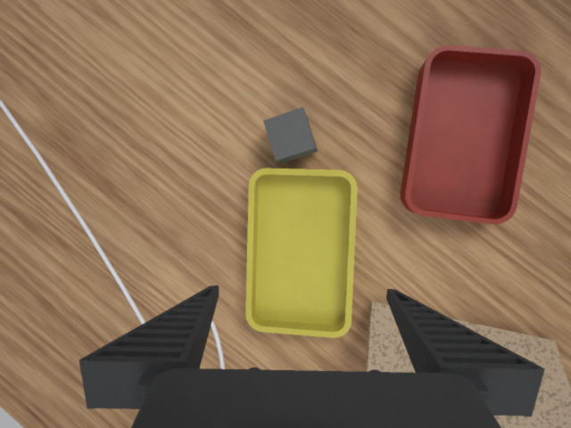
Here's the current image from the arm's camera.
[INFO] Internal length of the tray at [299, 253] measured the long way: 0.137 metres
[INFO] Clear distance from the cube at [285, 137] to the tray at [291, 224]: 0.006 metres
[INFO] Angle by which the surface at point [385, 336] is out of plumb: 38°
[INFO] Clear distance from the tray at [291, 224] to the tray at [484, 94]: 0.039 metres
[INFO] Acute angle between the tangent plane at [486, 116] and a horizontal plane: 0°
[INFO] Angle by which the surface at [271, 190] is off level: 0°
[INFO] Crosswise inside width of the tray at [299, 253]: 0.084 metres
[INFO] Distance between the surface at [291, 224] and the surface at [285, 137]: 0.081 metres
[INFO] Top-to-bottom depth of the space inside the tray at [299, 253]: 0.017 metres
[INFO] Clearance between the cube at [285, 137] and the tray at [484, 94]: 0.078 metres
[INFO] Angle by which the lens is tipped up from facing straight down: 9°
